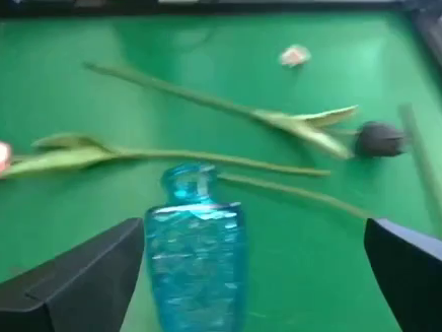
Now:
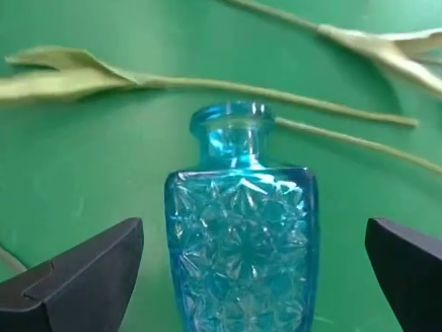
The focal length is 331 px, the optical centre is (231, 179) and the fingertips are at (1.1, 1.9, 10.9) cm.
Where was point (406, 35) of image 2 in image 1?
[313, 115]
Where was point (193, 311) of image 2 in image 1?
[164, 296]
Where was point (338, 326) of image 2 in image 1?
[269, 319]
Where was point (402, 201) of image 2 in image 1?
[316, 229]
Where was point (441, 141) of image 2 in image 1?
[343, 185]
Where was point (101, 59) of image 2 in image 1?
[100, 140]
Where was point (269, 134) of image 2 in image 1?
[217, 185]
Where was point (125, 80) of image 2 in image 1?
[117, 153]
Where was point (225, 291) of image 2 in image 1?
[184, 280]
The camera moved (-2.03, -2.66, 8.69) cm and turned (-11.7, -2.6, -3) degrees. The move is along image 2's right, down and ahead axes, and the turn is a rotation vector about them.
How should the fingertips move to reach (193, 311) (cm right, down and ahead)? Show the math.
Match in image 1: (164, 296)
Lens distortion: small
With the camera's turn undone = (164, 296) rotated by (11.7, 2.6, 3) degrees = (178, 221)
Parallax in y = 221 - 311 = -90 px
Pixels from centre = 221 - 179 = 42 px
Depth = (focal length * move down - pixels from centre * move ahead) / parallax = (331 * (-2.66) - 42 * 8.69) / (-90) = (-880.46 - 364.98) / (-90) = -1245.44 / (-90) = 13.8 cm
Right of the camera = (x - centre x) * depth / focal length = (193 - 231) * 13.8 / 331 = -1.6 cm
Down from the camera = (y - centre y) * depth / focal length = (311 - 179) * 13.8 / 331 = 5.5 cm
From the fingertips = (right, down, depth) - fingertips = (-1.6, 5.5, 13.8) - (1.1, 1.9, 10.9) = (-2.7, 3.6, 2.9) cm
Would closing now pinch that exact spot? no
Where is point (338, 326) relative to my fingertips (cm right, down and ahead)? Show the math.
Match in image 1: (269, 319)
Lens distortion: small
With the camera's turn undone = (269, 319) rotated by (11.7, 2.6, 3) degrees = (276, 247)
Parallax in y = 247 - 326 = -79 px
Pixels from centre = 247 - 179 = 68 px
Depth = (focal length * move down - pixels from centre * move ahead) / parallax = (331 * (-2.66) - 68 * 8.69) / (-79) = (-880.46 - 590.92) / (-79) = -1471.38 / (-79) = 18.6 cm
Right of the camera = (x - centre x) * depth / focal length = (338 - 231) * 18.6 / 331 = 6.0 cm
Down from the camera = (y - centre y) * depth / focal length = (326 - 179) * 18.6 / 331 = 8.3 cm
From the fingertips = (right, down, depth) - fingertips = (6.0, 8.3, 18.6) - (1.1, 1.9, 10.9) = (4.9, 6.4, 7.7) cm
Would closing now pinch that exact spot? no
